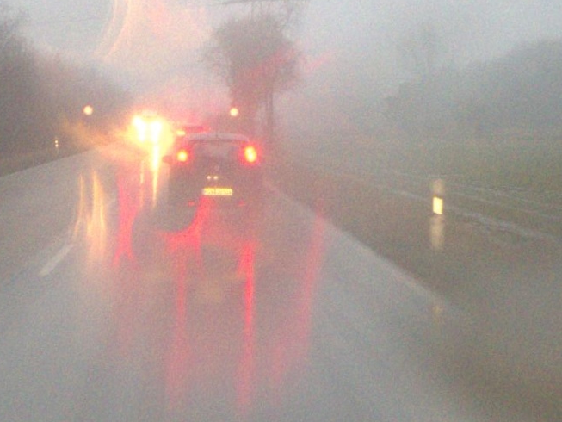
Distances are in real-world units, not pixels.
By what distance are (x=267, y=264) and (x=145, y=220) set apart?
210cm

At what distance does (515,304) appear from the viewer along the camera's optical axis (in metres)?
12.5

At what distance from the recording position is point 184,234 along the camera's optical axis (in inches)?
886

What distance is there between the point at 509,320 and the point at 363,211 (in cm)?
580

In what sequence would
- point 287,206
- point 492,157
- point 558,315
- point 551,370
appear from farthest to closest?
point 287,206
point 492,157
point 558,315
point 551,370

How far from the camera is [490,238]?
1754 cm

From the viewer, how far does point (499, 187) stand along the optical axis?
1742cm

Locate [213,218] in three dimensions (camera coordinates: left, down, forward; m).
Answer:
(1.09, 0.11, 22.61)

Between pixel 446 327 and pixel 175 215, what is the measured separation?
646 centimetres

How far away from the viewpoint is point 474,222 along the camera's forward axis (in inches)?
690

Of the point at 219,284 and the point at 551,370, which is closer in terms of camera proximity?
the point at 551,370

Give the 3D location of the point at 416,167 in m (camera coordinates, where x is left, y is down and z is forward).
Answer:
(-1.70, -0.53, 17.57)

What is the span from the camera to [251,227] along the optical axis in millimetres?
22666

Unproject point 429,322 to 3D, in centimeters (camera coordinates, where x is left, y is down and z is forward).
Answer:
(-185, 132, 1760)

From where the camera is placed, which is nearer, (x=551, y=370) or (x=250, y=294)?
(x=551, y=370)

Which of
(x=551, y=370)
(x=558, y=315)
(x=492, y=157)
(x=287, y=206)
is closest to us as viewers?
(x=551, y=370)

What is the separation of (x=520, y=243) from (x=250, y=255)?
7.25 metres

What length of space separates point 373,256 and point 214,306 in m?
5.71

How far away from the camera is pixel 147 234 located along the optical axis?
22491mm

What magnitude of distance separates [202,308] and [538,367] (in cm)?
1360

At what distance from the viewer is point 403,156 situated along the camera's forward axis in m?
17.4

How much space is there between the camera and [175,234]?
22452mm
